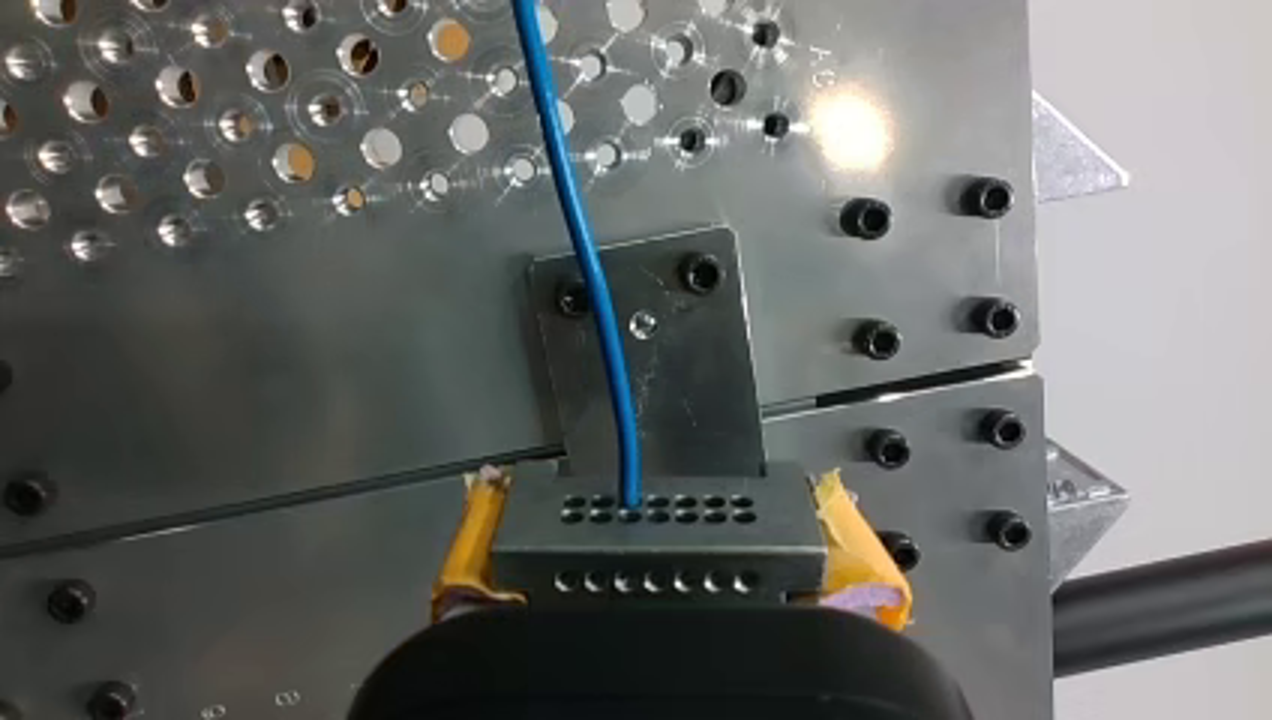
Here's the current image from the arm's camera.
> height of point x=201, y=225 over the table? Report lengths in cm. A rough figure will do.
0 cm
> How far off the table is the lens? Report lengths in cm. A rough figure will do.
22 cm
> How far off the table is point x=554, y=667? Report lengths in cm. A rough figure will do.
15 cm
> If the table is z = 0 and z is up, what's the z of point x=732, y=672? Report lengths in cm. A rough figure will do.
15 cm
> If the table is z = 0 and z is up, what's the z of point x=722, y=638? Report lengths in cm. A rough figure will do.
15 cm
